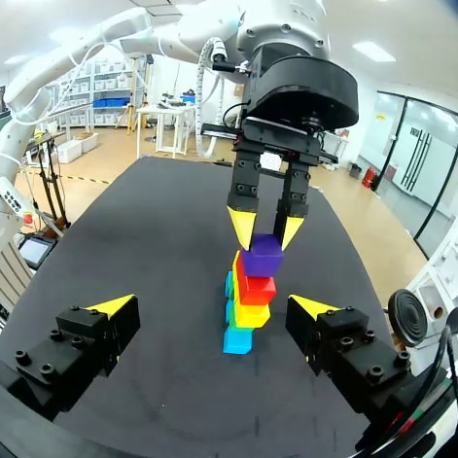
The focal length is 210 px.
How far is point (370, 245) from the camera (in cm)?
180.0
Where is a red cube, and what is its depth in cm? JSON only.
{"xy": [256, 291], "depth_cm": 18.6}
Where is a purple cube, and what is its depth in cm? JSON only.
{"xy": [263, 260], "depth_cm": 18.0}
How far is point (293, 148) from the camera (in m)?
0.162
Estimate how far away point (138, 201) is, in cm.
45.8
